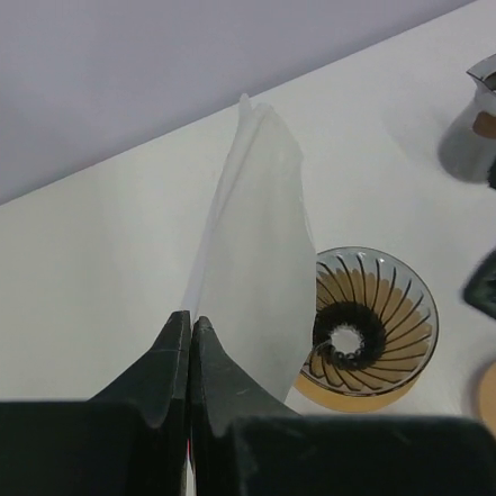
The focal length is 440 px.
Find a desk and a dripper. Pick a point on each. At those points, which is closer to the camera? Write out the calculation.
Desk: pixel (80, 304), depth ~ 60.1 cm
Dripper: pixel (389, 337), depth ~ 34.8 cm
Compare the depths: 34.8 < 60.1
Closer to the camera: dripper
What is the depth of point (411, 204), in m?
0.54
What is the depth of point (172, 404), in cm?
7.6
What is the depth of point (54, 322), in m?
0.60
